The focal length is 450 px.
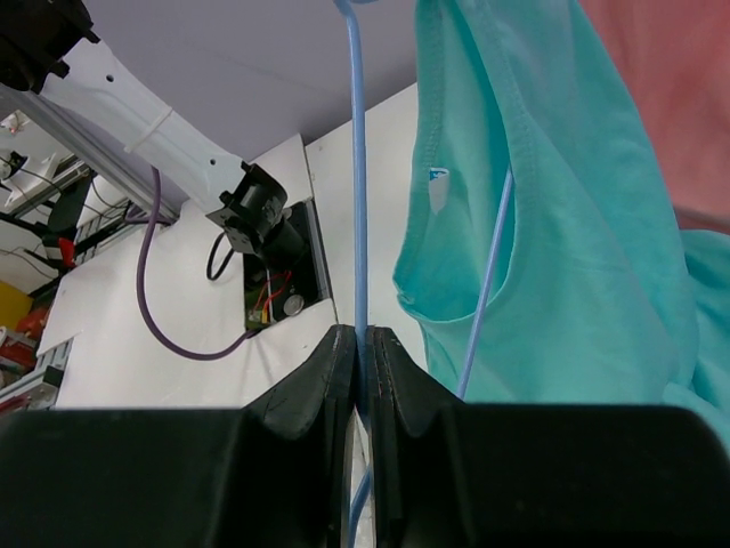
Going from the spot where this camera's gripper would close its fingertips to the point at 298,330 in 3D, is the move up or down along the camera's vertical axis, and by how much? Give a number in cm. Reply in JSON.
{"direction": "down", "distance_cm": 5.0}

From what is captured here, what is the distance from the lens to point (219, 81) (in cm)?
72.4

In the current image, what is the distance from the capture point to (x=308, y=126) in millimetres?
805

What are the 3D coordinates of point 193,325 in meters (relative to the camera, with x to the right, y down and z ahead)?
(-0.243, 0.078, 0.649)

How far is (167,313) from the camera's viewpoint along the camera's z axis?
0.699 m

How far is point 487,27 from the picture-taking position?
0.671ft

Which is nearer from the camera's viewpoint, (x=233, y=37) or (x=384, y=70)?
(x=233, y=37)

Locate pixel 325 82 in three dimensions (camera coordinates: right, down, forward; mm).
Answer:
(-60, -319, 754)

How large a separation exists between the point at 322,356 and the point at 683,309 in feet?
1.040

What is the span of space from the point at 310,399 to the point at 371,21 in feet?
2.443

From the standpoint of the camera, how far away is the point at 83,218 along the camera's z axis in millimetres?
1043

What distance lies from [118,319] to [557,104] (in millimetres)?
742

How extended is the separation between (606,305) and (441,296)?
9.9 cm

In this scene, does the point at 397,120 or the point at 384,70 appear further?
the point at 384,70

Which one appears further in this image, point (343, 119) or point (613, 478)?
point (343, 119)

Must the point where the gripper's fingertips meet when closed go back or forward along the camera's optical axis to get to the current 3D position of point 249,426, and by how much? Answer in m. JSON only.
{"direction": "back", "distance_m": 0.112}

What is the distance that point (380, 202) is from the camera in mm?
612

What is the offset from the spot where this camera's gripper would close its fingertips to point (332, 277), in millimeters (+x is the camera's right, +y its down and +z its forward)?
(-36, -14, 425)

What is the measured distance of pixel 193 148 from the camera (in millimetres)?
467

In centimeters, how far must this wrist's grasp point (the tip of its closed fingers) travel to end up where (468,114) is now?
15.0

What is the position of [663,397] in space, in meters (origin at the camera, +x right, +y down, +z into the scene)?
(0.198, 0.082, 0.291)

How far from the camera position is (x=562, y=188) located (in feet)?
0.815

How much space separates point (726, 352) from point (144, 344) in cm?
69.6

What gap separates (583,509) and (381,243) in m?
0.542

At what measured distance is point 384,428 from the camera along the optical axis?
0.265ft

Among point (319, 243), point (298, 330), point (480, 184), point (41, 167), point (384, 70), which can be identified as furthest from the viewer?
point (41, 167)

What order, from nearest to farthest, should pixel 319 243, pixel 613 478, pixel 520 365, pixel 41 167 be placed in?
pixel 613 478 → pixel 520 365 → pixel 319 243 → pixel 41 167
